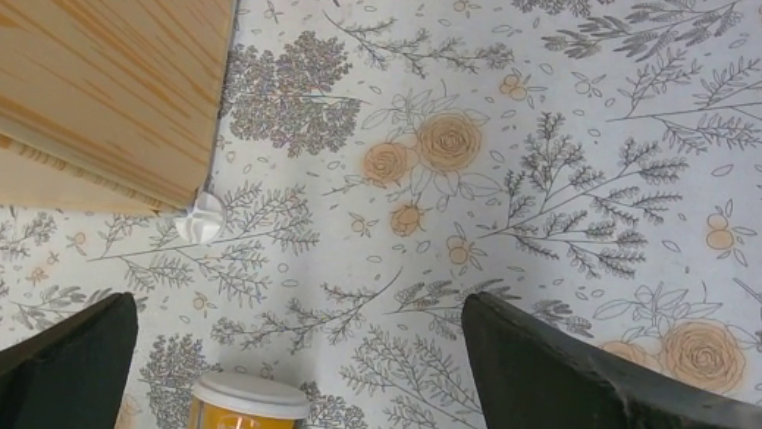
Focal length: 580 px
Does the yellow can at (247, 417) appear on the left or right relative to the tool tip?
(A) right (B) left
(B)
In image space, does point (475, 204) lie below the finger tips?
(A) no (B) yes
(A)
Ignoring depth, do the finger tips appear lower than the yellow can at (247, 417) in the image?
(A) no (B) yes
(A)
